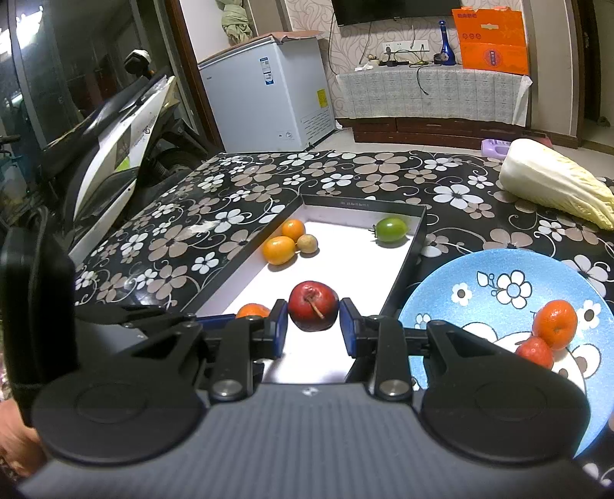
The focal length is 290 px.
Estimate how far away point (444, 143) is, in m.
1.59
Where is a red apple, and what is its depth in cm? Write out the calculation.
Location: (312, 304)
Edges: (313, 281), (313, 331)
Apparent size = 331 − 281 = 50 px
Physical size ≈ 2.5 cm
Depth = focal length × physical size ÷ apparent size = 290 × 2.5 ÷ 50 = 14.5 cm
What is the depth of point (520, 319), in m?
0.20
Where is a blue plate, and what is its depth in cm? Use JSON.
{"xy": [491, 293], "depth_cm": 22.6}
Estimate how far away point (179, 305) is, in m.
0.32
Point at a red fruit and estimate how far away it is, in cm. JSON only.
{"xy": [536, 351], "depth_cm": 14.3}
